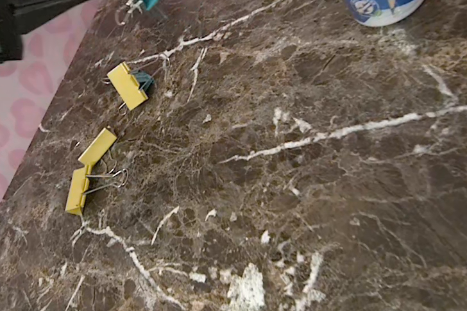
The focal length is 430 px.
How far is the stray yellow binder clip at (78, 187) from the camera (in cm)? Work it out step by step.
Physical span ≈ 5.5 cm
Opposite edges: (73, 214), (83, 165)
Span in pixels = √((83 - 73)² + (214 - 165)²) = 50 px
Distance = focal length · physical span / span in pixels = 430 · 5.5 / 50 = 47.3 cm
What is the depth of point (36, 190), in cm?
60.3
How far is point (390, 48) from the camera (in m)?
0.349
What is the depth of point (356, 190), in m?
0.309
